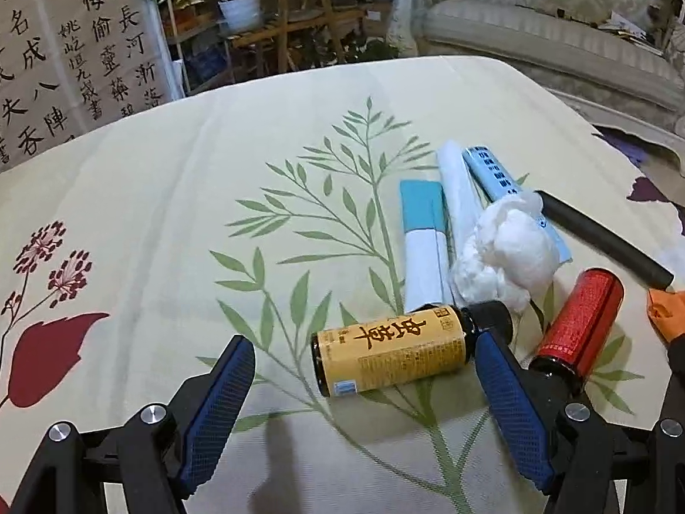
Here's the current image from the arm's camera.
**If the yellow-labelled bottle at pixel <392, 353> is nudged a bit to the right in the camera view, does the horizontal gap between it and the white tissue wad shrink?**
yes

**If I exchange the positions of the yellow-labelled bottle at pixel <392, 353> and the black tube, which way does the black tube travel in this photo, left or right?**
left

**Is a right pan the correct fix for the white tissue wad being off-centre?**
yes

